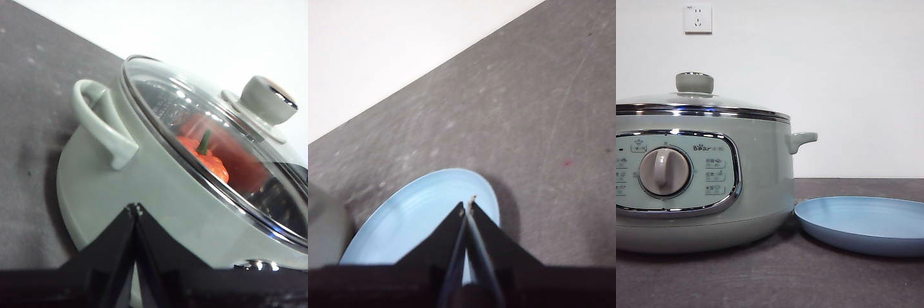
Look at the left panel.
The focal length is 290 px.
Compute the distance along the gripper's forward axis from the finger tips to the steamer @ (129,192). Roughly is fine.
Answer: 7 centimeters.
